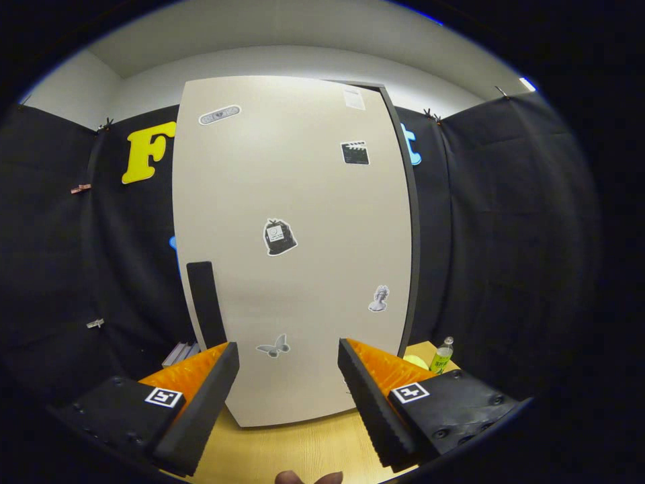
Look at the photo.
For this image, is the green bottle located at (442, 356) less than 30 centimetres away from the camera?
No.
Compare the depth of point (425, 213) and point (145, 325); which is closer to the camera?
Point (145, 325).
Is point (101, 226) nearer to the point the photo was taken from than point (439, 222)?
Yes.
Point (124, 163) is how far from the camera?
Approximately 57.5 centimetres.
